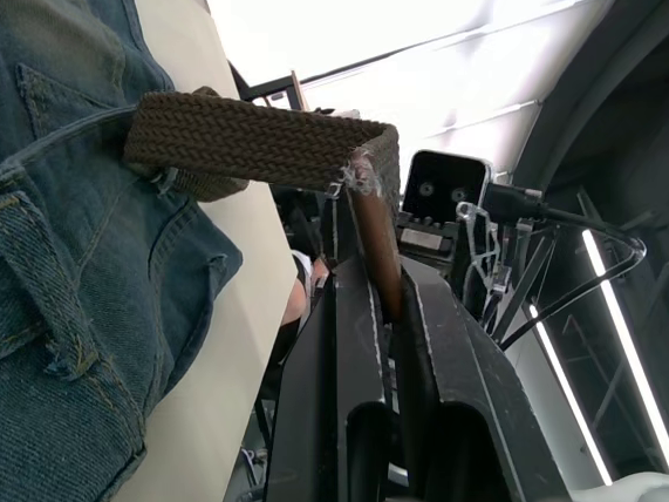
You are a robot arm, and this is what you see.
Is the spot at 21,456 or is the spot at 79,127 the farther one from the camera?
The spot at 79,127

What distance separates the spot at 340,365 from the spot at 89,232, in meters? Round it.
0.15 m

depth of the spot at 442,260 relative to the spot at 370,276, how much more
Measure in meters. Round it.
0.11 m

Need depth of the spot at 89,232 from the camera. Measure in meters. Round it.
0.18 m

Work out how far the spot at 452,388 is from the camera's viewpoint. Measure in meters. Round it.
0.06 m

